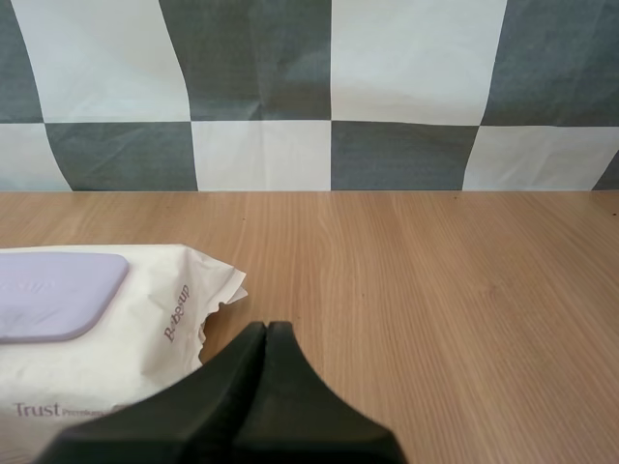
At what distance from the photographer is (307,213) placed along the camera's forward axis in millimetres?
400

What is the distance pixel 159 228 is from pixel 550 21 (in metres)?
0.413

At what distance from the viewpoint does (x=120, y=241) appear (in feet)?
1.169

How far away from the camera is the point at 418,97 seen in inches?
14.86

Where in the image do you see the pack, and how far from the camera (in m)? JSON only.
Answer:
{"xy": [107, 328], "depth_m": 0.183}

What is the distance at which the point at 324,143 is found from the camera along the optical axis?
16.38 inches

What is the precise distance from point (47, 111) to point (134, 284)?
30.6cm

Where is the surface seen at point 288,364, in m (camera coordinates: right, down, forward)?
(-0.005, 0.029, 0.085)

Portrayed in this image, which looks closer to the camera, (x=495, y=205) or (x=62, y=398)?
(x=62, y=398)

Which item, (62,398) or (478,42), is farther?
(478,42)

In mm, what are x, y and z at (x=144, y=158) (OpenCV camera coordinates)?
(-189, -88, 421)

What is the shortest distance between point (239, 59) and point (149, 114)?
0.118 m

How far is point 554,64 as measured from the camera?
351 mm

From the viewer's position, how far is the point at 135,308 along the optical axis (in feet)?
0.634

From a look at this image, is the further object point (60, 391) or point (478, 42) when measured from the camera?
point (478, 42)

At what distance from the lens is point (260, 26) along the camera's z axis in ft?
1.130

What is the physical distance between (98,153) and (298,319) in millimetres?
310

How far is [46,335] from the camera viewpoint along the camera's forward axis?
17.5cm
